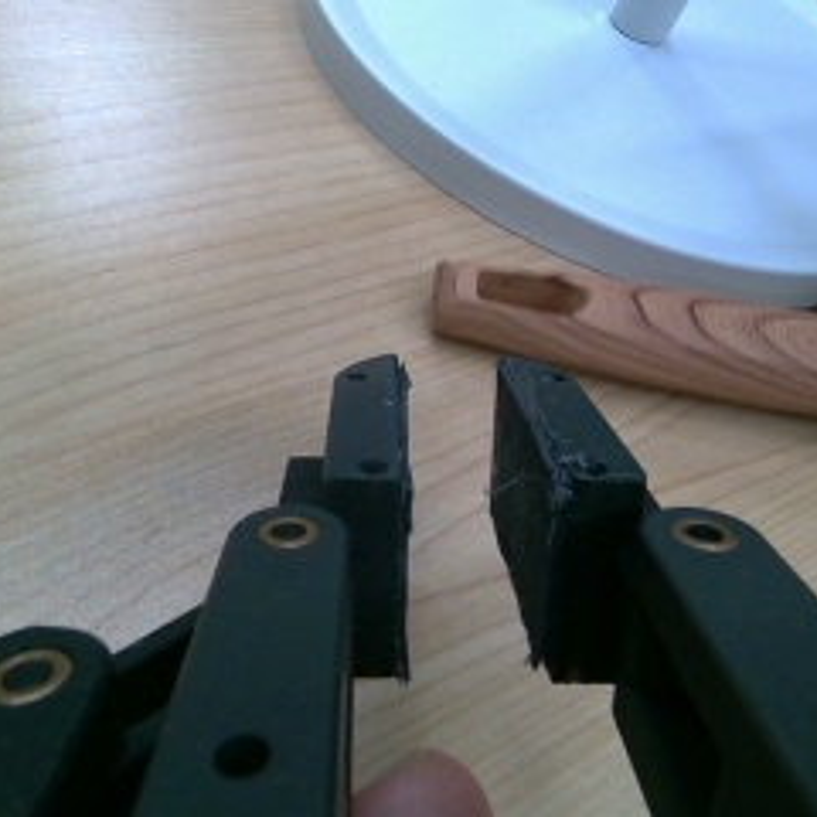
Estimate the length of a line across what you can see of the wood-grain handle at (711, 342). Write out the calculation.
Actual span ~ 2.0 cm
Opposite edges: (701, 397), (719, 300)
Span in pixels = sqrt((719 - 701)**2 + (397 - 300)**2) = 99 px
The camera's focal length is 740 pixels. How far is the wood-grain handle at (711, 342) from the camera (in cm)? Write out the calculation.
Depth = focal length * actual span / span in pixels = 740 * 2.0 / 99 = 14.9 cm
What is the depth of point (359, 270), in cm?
15.5
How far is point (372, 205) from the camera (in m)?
0.17
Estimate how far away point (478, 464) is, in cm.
13.5
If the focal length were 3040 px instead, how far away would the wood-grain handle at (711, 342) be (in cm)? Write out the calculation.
Depth = focal length * actual span / span in pixels = 3040 * 2.0 / 99 = 61.4 cm
